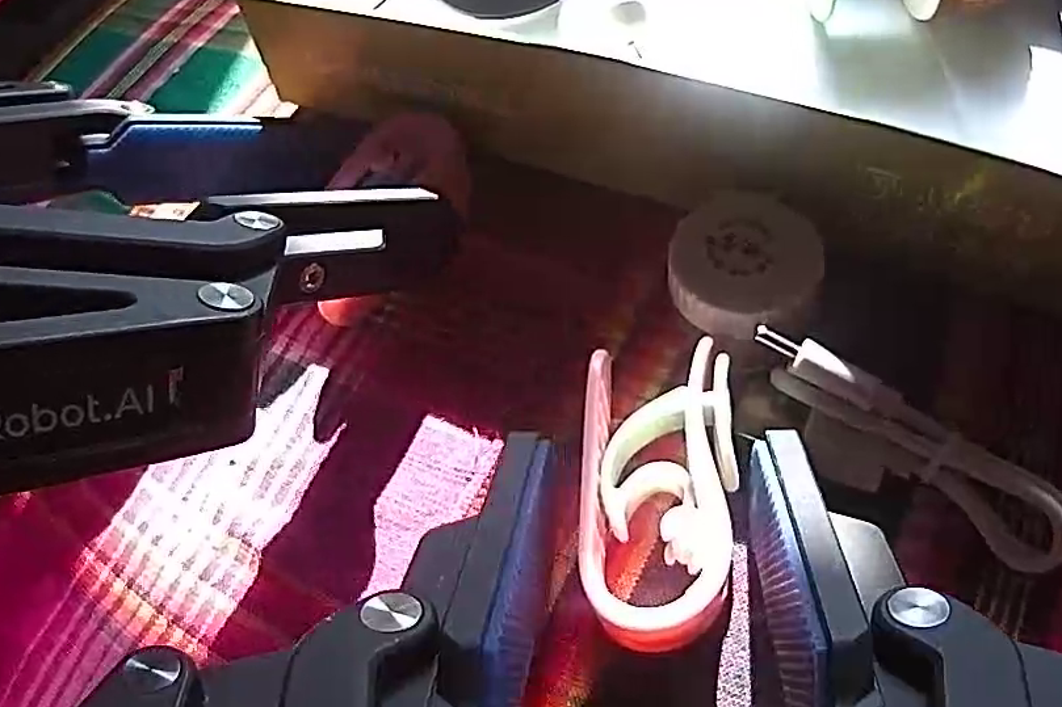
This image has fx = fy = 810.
After rotating the image 180 degrees, would the round puck at 743,268 be shown lower than the pink clip at 658,517? -> yes
Is a small leftward camera yaw a good way to centre the round puck at 743,268? -> no
